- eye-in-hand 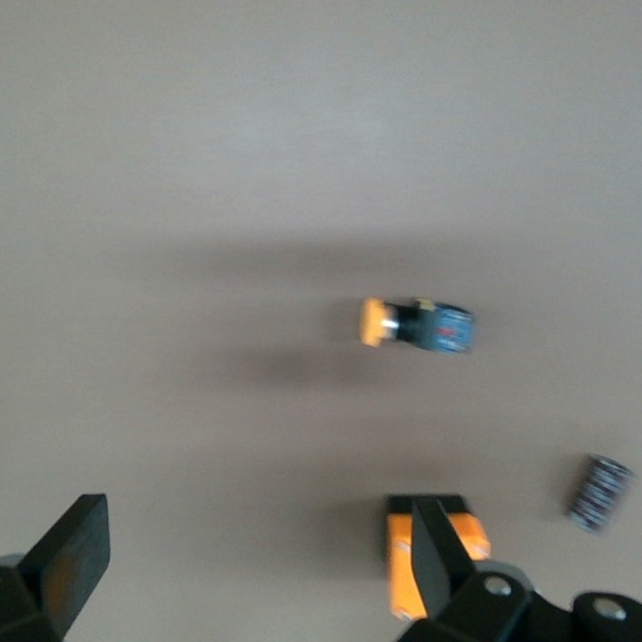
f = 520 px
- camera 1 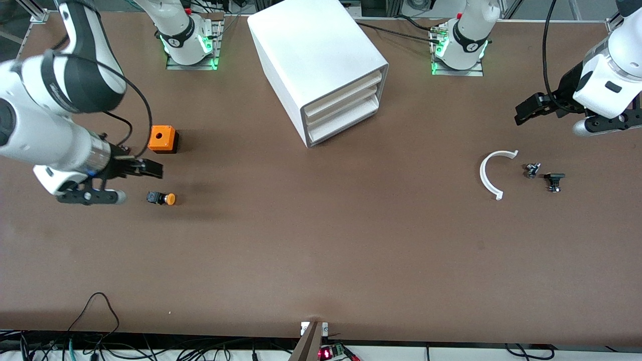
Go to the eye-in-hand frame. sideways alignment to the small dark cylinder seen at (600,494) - 277 mm right
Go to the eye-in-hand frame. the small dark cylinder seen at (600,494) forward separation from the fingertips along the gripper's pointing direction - 271 mm
